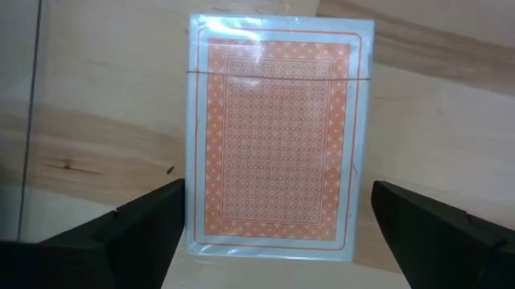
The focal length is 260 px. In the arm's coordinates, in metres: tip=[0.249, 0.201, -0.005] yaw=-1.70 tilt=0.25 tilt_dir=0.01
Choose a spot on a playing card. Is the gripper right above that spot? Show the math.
Playing card: at (277, 137)
Spot straight below the gripper: (283, 190)
Error right in the picture ≈ -0.003 m
Error up in the picture ≈ 0.023 m
Picture right, in the arm's axes = (cos(yaw), sin(yaw)) = (cos(-1.70), sin(-1.70)) = (-0.129, -0.992)
Picture up, in the arm's axes = (-sin(yaw), cos(yaw)) = (0.992, -0.129)
Move = error right × picture right + error up × picture up = -0.003 × (-0.129, -0.992) + 0.023 × (0.992, -0.129) = (0.023, 0.000) m
New position = tip + move = (0.249, 0.201) + (0.023, 0.000) = (0.272, 0.201) m
Length of the move = √(0.023² + 0.000²) = 0.023 m
Lined up (within 0.02 m)? 0.023 ≥ 0.02, so no
